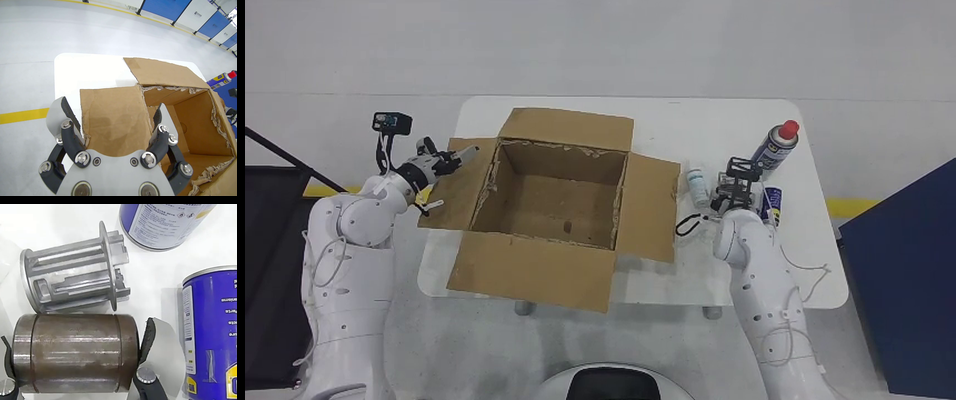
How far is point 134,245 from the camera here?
0.18 metres

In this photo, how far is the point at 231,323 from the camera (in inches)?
4.91

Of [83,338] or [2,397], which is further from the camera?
[83,338]

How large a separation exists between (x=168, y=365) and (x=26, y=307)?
0.387 feet

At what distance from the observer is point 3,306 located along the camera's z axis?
0.15 m

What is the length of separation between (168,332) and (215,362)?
0.04 m

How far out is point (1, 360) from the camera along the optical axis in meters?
0.09

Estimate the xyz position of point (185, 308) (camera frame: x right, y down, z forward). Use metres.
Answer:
(0.046, 0.006, 0.145)

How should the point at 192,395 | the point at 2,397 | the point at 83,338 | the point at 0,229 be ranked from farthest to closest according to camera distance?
1. the point at 0,229
2. the point at 192,395
3. the point at 83,338
4. the point at 2,397

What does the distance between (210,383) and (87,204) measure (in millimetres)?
171

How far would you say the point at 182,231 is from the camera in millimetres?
154

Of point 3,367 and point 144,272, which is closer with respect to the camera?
point 3,367

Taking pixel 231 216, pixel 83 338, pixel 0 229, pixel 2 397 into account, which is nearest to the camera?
pixel 2 397

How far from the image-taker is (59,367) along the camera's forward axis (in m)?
0.10

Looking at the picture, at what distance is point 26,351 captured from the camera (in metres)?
0.10

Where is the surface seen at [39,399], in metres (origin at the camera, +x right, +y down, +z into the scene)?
(-0.062, 0.075, 0.136)

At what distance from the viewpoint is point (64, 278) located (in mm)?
117

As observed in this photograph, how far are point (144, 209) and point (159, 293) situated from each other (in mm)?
64

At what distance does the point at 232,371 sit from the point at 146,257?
10.9cm

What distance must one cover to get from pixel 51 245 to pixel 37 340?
98 millimetres

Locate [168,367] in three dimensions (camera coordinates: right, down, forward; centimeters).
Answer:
(2.2, 3.0, 8.9)

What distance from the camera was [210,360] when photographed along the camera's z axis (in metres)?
0.12

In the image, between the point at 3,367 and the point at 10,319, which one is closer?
the point at 3,367
